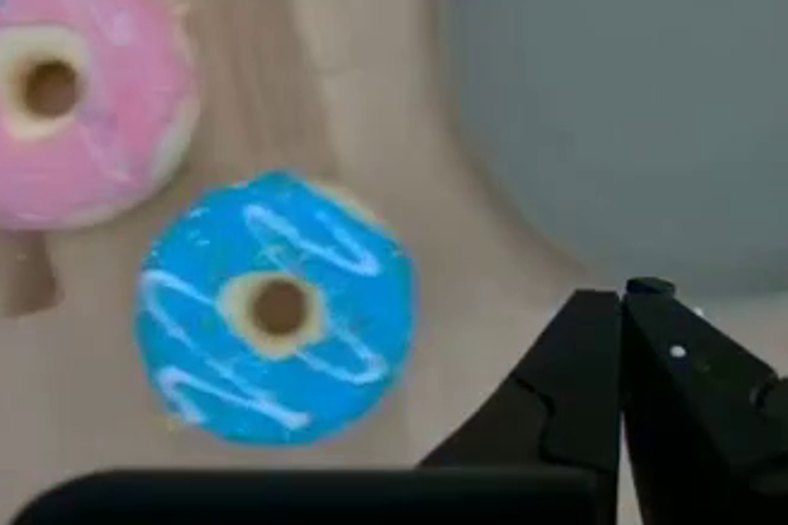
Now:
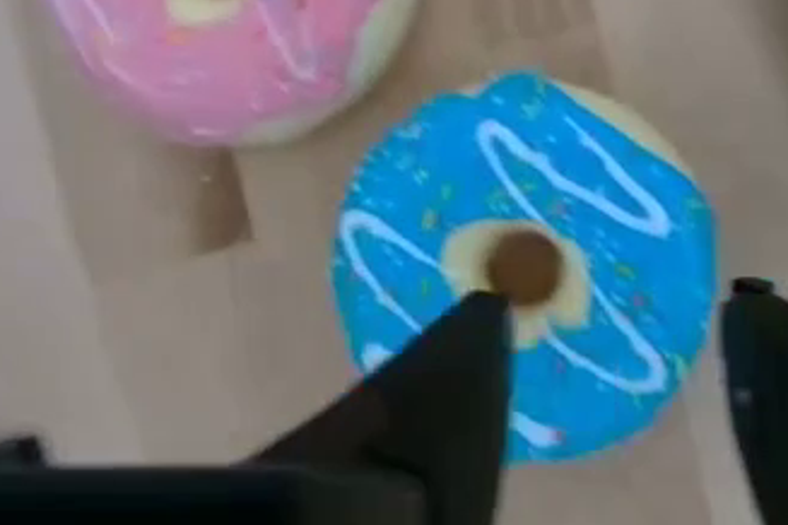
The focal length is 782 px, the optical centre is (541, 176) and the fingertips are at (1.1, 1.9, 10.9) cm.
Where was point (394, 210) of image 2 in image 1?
[184, 268]
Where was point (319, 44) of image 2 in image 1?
[127, 153]
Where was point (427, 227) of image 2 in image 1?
[209, 279]
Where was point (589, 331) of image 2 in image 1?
[327, 343]
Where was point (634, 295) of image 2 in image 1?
[356, 317]
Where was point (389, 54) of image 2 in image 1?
[178, 160]
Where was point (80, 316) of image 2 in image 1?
out of view
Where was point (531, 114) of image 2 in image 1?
[283, 198]
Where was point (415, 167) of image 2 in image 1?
[199, 237]
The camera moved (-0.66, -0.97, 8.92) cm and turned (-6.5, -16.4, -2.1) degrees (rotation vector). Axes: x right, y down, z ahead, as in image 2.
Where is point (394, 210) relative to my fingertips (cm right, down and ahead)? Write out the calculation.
Match in image 1: (184, 268)
Lens distortion: small
Without the rotation = (184, 268) rotated by (6.5, 16.4, 2.1) degrees = (429, 166)
Disparity in y = 166 - 210 = -44 px
Pixels from centre = 166 - 176 = -10 px
Depth = (focal length * move down - pixels from centre * move ahead) / disparity = (782 * (-0.97) - (-10) * 8.92) / (-44) = (-758.54 - (-89.2)) / (-44) = -669.34 / (-44) = 15.2 cm
Right of the camera = (x - centre x) * depth / focal length = (394 - 541) * 15.2 / 782 = -2.9 cm
Down from the camera = (y - centre y) * depth / focal length = (210 - 176) * 15.2 / 782 = 0.7 cm
Offset = (right, down, depth) - fingertips = (-2.9, 0.7, 15.2) - (1.1, 1.9, 10.9) = (-4.0, -1.2, 4.3) cm
Would closing now pinch that exact spot? no
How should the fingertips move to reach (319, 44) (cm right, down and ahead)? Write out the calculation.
Match in image 1: (127, 153)
Lens distortion: too large to triangulate
Estimated depth ≈ 15.6 cm
Right of the camera = (x - centre x) * depth / focal length = (319 - 541) * 15.6 / 782 = -4.4 cm
Down from the camera = (y - centre y) * depth / focal length = (44 - 176) * 15.6 / 782 = -2.6 cm
Offset = (right, down, depth) - fingertips = (-4.4, -2.6, 15.6) - (1.1, 1.9, 10.9) = (-5.5, -4.5, 4.7) cm
Would closing now pinch that exact spot? no
